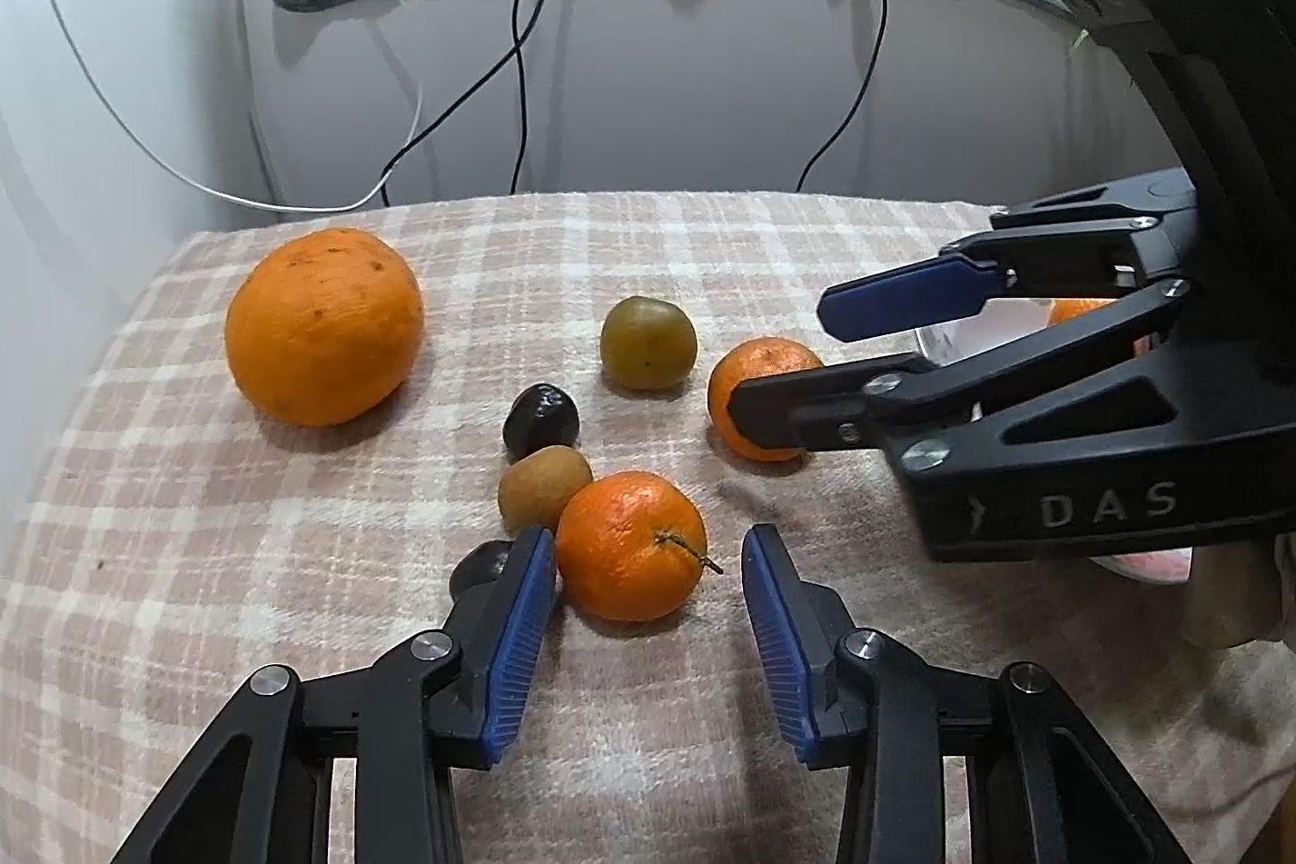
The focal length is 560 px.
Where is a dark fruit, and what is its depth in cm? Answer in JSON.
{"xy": [541, 417], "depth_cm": 16.1}
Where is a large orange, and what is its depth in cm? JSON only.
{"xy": [324, 322], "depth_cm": 14.4}
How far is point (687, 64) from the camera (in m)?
0.39
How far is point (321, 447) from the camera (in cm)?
16.7
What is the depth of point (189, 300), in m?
0.22
